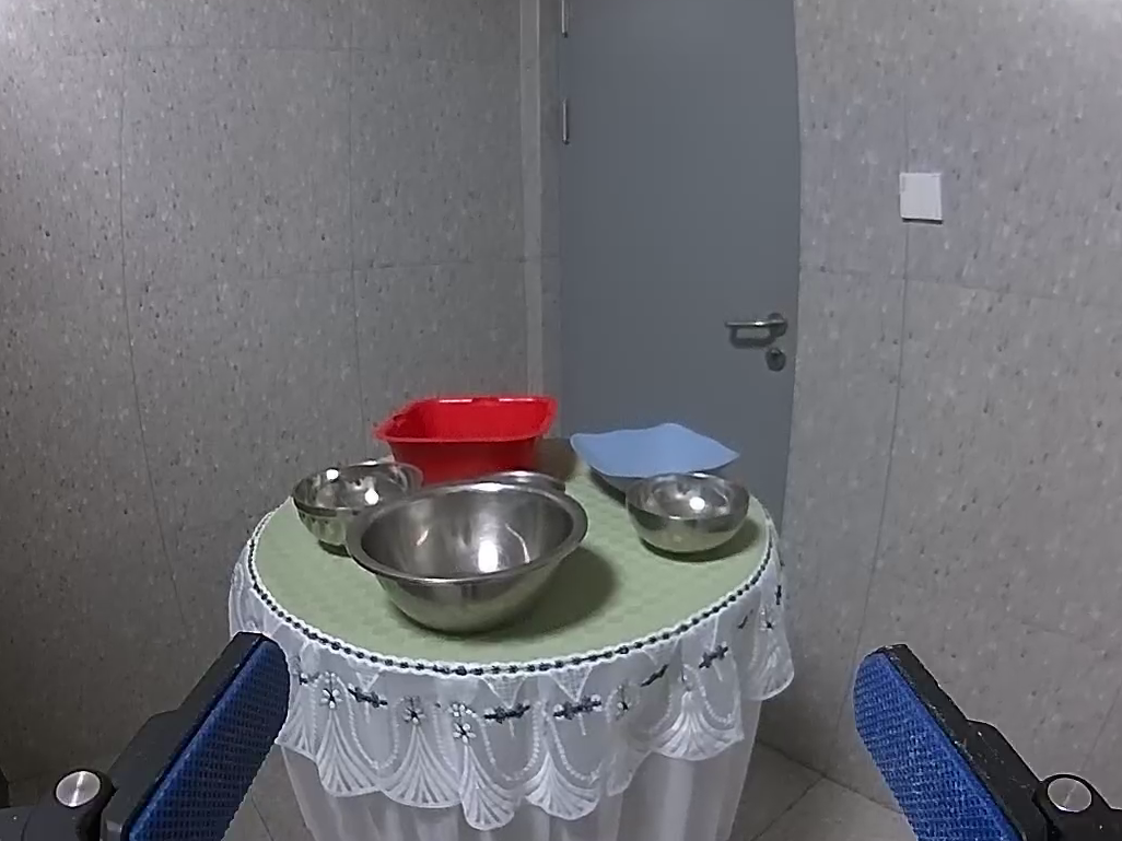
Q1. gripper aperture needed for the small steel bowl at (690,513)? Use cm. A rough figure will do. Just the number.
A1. 12

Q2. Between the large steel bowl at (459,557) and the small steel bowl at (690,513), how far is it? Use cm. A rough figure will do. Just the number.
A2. 25

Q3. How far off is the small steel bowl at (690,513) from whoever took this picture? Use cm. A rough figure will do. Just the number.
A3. 71

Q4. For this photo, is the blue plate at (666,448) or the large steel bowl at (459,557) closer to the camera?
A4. large steel bowl

